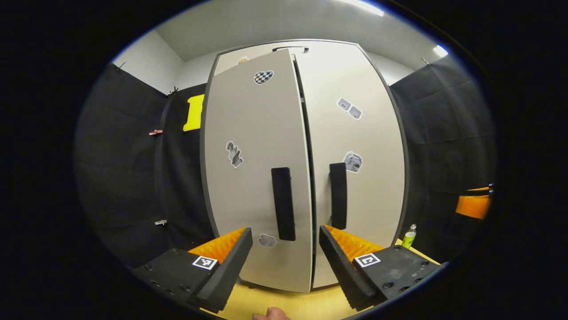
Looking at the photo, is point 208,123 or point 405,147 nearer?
point 405,147

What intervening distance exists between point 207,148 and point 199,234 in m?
0.887

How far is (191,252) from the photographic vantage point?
0.069m

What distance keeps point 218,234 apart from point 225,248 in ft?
0.936

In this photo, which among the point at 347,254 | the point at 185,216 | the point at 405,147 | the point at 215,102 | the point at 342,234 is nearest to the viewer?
the point at 347,254

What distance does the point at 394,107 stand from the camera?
245mm

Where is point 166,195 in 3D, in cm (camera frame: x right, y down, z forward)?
(-83.2, 26.7, 72.6)

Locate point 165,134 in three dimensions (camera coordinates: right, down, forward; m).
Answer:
(-0.876, -0.232, 0.758)

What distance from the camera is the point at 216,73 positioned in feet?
1.115

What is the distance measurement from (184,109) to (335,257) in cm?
119.3

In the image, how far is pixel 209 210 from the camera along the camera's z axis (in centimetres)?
32.3

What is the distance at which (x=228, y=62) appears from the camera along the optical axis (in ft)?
1.120

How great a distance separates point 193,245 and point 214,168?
0.990m

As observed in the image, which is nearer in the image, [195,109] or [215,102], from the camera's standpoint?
[215,102]

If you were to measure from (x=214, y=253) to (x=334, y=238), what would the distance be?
0.346 feet

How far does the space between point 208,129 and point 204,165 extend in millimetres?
106

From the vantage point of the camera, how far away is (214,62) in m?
0.348

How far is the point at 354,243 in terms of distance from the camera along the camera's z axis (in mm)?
92

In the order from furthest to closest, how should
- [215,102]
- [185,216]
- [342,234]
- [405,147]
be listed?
[185,216], [215,102], [405,147], [342,234]

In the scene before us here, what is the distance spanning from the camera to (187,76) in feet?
2.701

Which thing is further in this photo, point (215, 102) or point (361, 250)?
point (215, 102)

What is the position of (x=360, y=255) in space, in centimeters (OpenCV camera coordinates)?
(5.6, 7.8, 7.1)

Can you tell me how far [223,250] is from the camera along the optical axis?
0.086m
